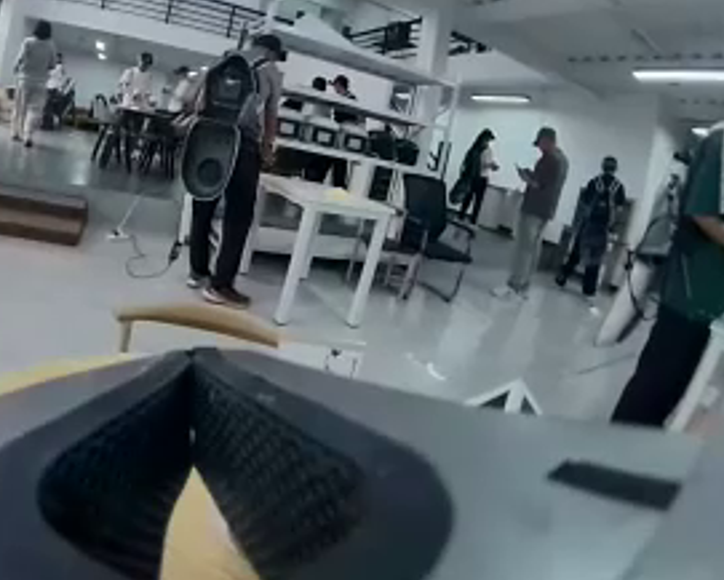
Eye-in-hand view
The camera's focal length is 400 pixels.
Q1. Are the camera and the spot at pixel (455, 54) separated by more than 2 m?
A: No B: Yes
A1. B

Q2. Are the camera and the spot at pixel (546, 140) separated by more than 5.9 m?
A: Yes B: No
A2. B

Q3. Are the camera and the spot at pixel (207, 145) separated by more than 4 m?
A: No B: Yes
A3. A

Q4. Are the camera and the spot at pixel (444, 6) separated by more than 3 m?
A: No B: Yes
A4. B

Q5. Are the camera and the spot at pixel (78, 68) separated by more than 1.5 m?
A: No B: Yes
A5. B

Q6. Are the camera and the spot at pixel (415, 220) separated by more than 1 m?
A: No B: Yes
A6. B

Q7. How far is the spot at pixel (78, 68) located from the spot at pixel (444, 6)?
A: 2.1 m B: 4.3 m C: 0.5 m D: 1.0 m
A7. B

